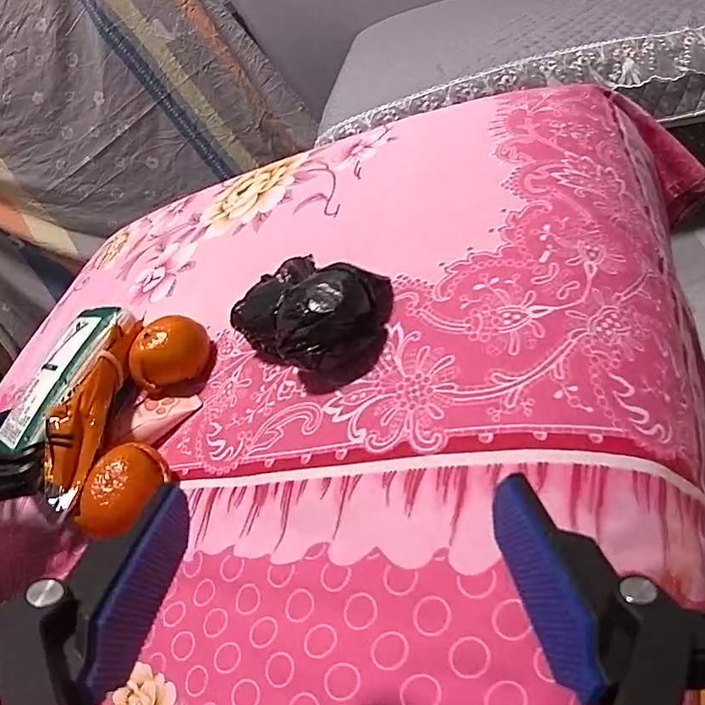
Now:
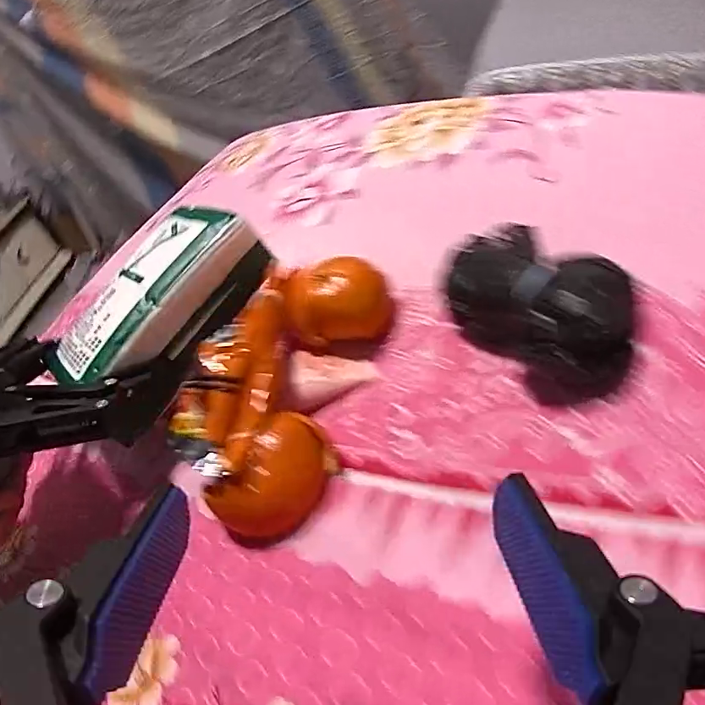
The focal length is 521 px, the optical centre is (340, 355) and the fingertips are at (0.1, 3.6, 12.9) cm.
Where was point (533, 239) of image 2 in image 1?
[311, 265]
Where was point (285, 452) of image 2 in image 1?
[126, 473]
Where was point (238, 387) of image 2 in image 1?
[72, 441]
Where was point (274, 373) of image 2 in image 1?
[108, 421]
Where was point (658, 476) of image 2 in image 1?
[400, 425]
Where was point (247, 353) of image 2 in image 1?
[75, 411]
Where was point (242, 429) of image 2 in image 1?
[80, 472]
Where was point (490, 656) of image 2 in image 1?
[278, 595]
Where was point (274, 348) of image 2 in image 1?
[107, 400]
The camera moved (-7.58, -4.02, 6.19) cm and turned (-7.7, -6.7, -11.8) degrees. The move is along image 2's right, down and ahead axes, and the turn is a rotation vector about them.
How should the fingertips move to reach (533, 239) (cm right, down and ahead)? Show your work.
Match in image 1: (311, 265)
Lens distortion: too large to triangulate
Estimated depth ≈ 28.9 cm
Right of the camera ≈ 11.5 cm
Down from the camera ≈ -6.9 cm
Offset = (right, down, depth) - fingertips = (11.5, -6.9, 28.9) - (0.1, 3.6, 12.9) = (11.4, -10.5, 16.0) cm
Between the fingers? no
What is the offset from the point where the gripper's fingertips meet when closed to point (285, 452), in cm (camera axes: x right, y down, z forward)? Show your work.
Match in image 1: (126, 473)
Lens distortion: too large to triangulate
Estimated depth ≈ 24.7 cm
Right of the camera = (x - centre x) * depth / focal length = (285 - 340) * 24.7 / 521 = -2.6 cm
Down from the camera = (y - centre y) * depth / focal length = (452 - 355) * 24.7 / 521 = 4.6 cm
Offset = (right, down, depth) - fingertips = (-2.6, 4.6, 24.7) - (0.1, 3.6, 12.9) = (-2.7, 1.0, 11.8) cm
Between the fingers? no
